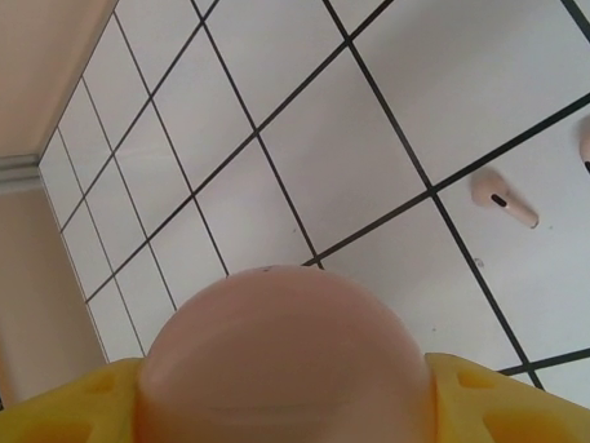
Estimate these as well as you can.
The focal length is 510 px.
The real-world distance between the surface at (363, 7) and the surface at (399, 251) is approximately 14 cm.
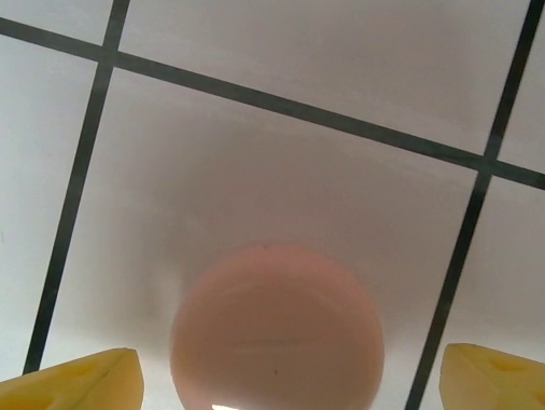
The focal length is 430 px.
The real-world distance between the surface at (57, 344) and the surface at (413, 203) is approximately 10 cm.
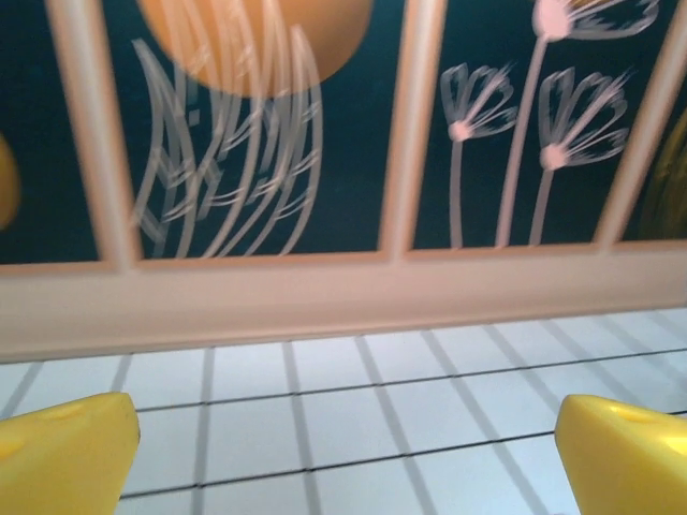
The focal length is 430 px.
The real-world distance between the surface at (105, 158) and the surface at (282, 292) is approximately 27 cm.
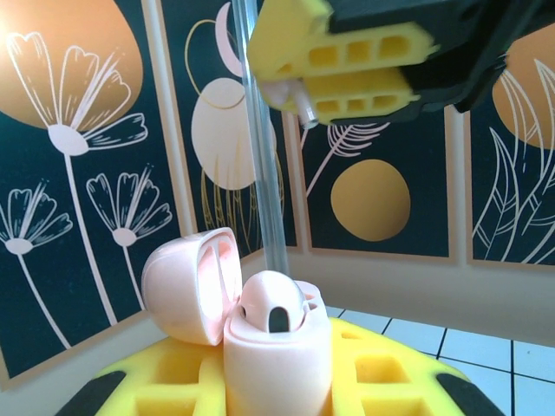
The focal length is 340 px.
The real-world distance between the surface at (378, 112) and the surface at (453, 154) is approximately 56 cm.
